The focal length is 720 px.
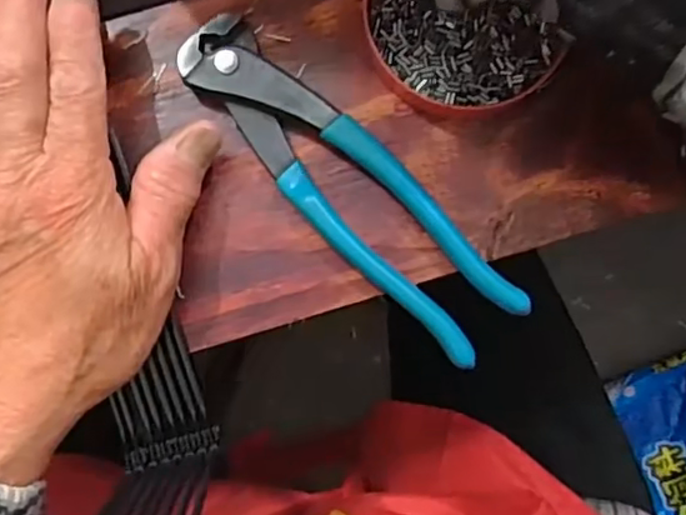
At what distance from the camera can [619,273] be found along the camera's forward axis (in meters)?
1.014

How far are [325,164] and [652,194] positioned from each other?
0.431 feet

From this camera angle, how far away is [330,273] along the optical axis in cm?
28.7

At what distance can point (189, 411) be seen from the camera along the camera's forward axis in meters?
0.285

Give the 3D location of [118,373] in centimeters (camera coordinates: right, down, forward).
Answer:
(-8.1, 4.1, 25.5)

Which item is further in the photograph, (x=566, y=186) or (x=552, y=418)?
(x=552, y=418)

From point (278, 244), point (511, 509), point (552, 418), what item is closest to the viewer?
point (278, 244)

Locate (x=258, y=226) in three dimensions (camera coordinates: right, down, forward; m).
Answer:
(-0.035, -0.013, 0.289)

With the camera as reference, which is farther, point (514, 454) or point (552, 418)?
point (552, 418)

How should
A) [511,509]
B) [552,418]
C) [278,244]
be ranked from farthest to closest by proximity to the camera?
[552,418] > [511,509] > [278,244]

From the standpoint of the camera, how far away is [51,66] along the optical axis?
0.817ft

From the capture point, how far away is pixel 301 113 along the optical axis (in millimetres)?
276

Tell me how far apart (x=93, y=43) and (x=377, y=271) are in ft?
0.443

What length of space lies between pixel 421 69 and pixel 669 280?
806mm

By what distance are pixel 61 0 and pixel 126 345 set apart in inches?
5.00

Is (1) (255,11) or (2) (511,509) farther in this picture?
(2) (511,509)

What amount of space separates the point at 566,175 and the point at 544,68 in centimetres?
4.3

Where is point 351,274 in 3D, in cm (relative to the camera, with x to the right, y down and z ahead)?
(0.3, 0.6, 28.6)

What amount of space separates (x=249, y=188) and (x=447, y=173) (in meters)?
0.080

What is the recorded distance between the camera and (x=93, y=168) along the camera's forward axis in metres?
0.245

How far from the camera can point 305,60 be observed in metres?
0.293

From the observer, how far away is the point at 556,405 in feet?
1.661

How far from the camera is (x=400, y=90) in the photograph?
288 mm
